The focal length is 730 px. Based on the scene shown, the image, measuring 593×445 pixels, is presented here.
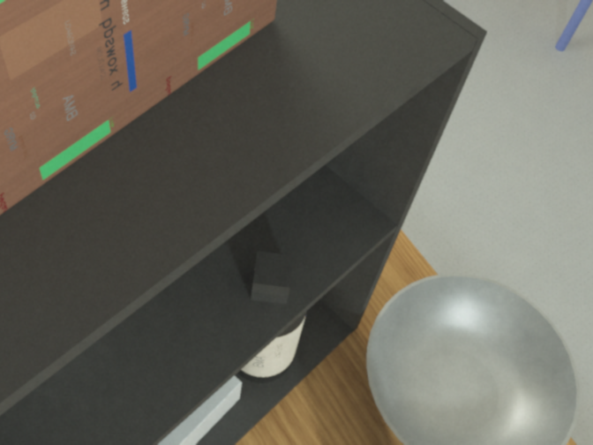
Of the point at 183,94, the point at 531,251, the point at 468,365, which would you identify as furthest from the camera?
the point at 531,251

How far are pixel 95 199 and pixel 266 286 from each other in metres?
0.181

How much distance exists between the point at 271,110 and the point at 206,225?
0.068 m

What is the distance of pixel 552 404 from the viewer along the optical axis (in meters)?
0.622

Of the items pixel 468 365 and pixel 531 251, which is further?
pixel 531 251

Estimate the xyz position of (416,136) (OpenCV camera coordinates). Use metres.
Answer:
(0.074, -0.053, 0.446)

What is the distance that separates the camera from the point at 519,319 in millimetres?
659

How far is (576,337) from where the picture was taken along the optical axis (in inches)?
58.39

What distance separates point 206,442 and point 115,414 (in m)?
0.188

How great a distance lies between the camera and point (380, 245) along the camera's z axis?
54.8cm

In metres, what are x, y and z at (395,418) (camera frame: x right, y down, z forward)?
(0.083, 0.164, 0.607)

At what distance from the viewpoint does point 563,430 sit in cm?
59.4

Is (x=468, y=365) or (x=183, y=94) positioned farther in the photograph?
(x=468, y=365)

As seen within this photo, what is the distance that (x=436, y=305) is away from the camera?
2.189 feet

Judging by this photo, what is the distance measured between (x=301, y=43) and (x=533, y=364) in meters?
0.423

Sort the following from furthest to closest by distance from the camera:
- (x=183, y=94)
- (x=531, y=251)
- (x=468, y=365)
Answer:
(x=531, y=251) → (x=468, y=365) → (x=183, y=94)

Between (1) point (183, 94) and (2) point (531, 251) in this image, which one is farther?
(2) point (531, 251)

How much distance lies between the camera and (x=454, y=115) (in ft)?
5.845

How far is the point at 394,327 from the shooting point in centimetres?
64.9

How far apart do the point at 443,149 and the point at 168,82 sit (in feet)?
4.793

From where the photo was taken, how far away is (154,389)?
43.3 cm

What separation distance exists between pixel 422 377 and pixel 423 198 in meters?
1.015

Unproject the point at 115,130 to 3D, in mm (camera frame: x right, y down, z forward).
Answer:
(-76, -39, 308)
